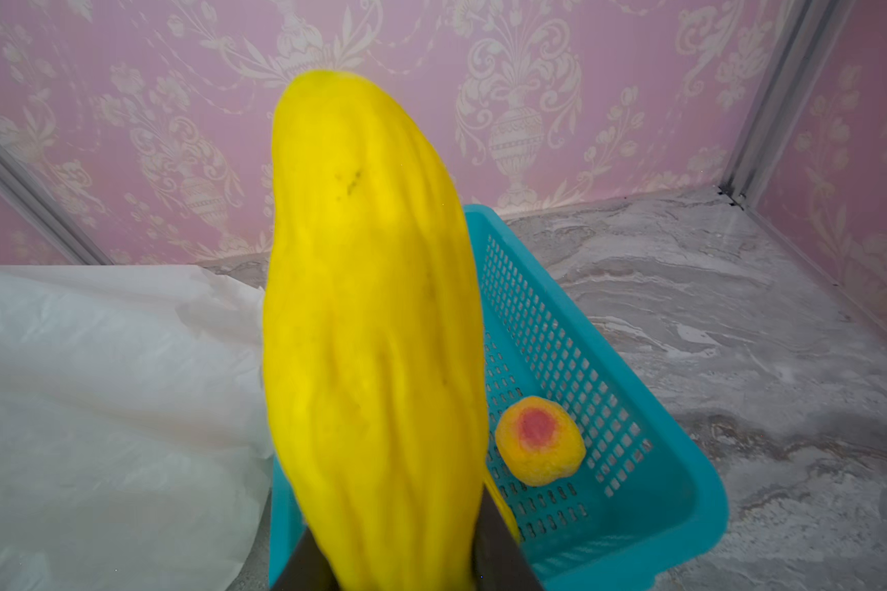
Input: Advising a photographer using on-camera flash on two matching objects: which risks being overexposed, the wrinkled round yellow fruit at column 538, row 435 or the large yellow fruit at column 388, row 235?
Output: the large yellow fruit
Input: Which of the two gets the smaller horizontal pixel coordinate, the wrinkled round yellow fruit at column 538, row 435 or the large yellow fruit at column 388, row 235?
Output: the large yellow fruit
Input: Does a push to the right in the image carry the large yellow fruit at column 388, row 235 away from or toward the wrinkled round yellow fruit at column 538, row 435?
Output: toward
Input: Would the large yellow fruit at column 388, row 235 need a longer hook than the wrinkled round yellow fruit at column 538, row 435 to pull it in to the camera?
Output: no
